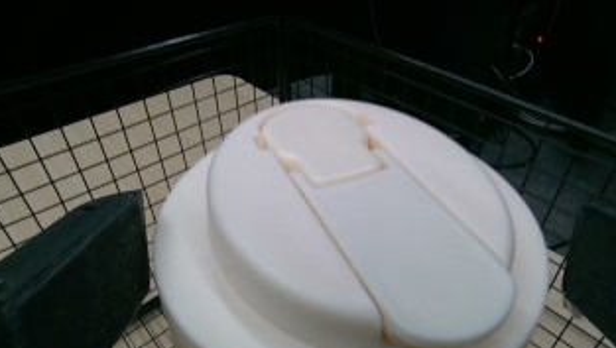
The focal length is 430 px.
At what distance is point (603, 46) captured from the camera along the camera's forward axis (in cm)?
128.6

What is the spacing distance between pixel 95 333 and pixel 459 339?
58 millimetres

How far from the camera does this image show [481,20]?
4.404 ft

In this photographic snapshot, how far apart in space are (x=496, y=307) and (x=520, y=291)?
0.61 inches

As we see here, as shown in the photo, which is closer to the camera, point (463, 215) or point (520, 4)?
point (463, 215)

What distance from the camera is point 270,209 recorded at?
0.265 feet

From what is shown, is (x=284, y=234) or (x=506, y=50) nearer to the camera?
(x=284, y=234)

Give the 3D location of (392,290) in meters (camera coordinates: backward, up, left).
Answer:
(-0.067, -0.018, -0.013)

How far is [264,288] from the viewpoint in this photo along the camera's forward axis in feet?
0.230

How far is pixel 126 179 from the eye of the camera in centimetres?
38.3

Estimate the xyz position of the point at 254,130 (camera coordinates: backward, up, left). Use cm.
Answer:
(-10.3, 1.0, 1.3)

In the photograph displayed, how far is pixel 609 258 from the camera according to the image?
0.257ft

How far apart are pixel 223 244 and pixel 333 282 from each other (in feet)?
0.072

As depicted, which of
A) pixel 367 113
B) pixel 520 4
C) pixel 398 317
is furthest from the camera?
pixel 520 4

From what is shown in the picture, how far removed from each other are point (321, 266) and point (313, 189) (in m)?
0.018

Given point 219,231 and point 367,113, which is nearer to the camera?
point 219,231

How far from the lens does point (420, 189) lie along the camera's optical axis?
0.085 meters

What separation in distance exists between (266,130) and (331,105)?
0.023 metres

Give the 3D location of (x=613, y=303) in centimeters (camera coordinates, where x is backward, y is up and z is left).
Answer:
(-7.7, -2.4, -5.6)

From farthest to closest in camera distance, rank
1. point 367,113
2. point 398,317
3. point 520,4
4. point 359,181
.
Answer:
point 520,4 → point 367,113 → point 359,181 → point 398,317

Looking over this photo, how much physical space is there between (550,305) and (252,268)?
0.894 ft

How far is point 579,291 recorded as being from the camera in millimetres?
86

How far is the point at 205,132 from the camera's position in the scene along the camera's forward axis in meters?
0.443
